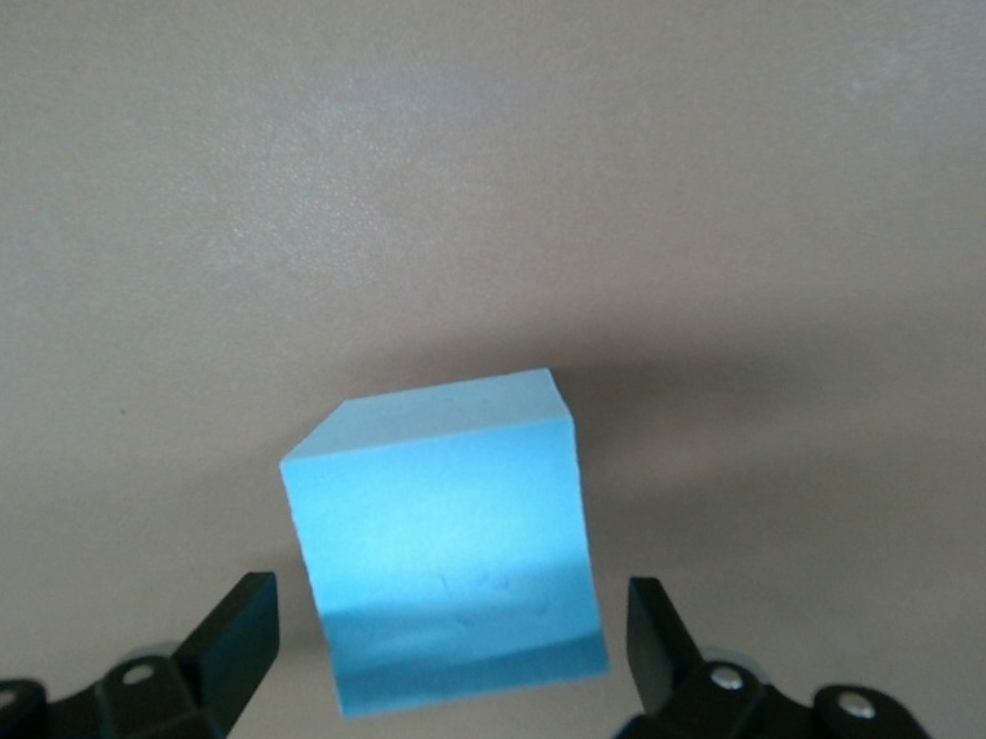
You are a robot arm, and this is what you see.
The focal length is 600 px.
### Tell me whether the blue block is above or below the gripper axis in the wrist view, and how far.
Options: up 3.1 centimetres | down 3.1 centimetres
up 3.1 centimetres

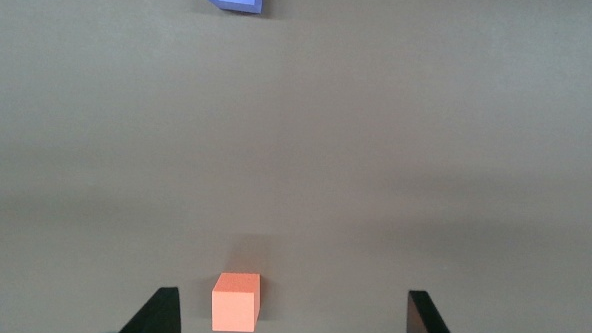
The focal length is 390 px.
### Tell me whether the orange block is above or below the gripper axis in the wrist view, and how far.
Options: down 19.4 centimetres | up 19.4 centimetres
down 19.4 centimetres

